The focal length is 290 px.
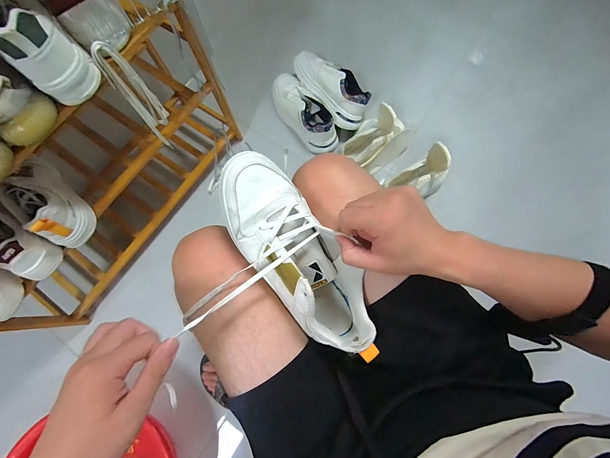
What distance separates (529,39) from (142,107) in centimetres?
161.7

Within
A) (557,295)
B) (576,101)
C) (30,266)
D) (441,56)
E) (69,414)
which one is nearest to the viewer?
(69,414)

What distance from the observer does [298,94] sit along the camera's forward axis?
86.2cm

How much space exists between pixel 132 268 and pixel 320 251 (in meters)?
0.65

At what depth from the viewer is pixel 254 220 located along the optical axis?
1.150ft

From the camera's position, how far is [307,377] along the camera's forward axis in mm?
392

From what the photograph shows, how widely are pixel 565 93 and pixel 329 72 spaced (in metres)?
1.21

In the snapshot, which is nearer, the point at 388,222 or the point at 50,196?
the point at 388,222

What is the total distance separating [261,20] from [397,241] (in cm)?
147.3

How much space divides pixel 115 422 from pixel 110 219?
0.72 m

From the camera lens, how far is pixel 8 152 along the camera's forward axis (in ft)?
1.35

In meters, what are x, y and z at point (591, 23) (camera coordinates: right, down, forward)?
(1.153, -0.825, 1.156)

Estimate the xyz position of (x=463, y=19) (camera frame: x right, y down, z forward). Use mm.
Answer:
(742, -984, 1349)

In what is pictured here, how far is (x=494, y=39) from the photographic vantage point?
134.2cm

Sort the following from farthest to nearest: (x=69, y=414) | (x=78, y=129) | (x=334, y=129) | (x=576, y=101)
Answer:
(x=576, y=101) → (x=334, y=129) → (x=78, y=129) → (x=69, y=414)

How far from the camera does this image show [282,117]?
0.92 meters

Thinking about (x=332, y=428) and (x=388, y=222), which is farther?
(x=332, y=428)

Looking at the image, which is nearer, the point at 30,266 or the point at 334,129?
the point at 30,266

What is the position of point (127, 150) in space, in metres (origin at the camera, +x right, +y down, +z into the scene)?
(-0.466, -0.205, 0.753)

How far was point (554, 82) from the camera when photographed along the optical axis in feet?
4.29

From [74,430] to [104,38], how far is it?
1.669 feet

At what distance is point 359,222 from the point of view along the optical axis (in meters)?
0.31

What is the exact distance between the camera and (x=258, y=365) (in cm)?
35.5
